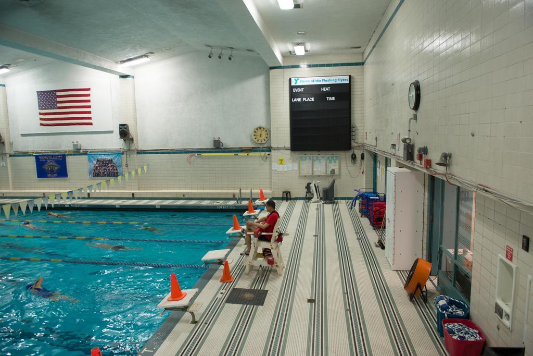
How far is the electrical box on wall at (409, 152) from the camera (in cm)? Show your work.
Edge pixels: (411, 143), (410, 161)
True size ≈ 28.8 cm
Size in pixels = sqrt((411 - 410)^2 + (161 - 143)^2) = 18 px
Focal length ≈ 350 px
Depth = focal length * true size / size in pixels = 350 * 28.8 / 18 = 560.0 cm
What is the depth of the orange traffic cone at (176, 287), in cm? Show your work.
Edge pixels: (173, 273), (170, 301)
True size ≈ 38.3 cm
Size in pixels = sqrt((173 - 170)^2 + (301 - 273)^2) = 28 px
Depth = focal length * true size / size in pixels = 350 * 38.3 / 28 = 478.7 cm
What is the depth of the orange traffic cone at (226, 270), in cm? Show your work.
Edge pixels: (227, 260), (222, 282)
True size ≈ 38.4 cm
Size in pixels = sqrt((227 - 222)^2 + (282 - 260)^2) = 23 px
Depth = focal length * true size / size in pixels = 350 * 38.4 / 23 = 584.3 cm
